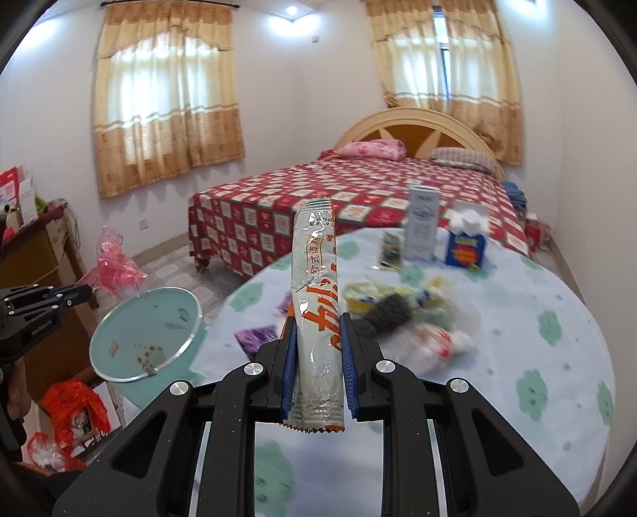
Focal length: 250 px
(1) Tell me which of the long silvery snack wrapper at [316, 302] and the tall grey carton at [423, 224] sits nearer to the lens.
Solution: the long silvery snack wrapper
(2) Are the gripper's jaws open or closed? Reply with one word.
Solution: Open
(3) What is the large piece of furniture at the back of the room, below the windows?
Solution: A bed
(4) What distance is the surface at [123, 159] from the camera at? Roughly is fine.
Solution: roughly 56 in
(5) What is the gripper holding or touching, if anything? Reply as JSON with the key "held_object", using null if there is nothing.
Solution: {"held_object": "long silvery snack wrapper"}
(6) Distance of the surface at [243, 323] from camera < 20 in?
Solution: yes
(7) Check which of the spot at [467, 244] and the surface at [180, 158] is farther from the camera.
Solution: the surface at [180, 158]
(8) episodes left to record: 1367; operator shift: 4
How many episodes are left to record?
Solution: 1367 episodes
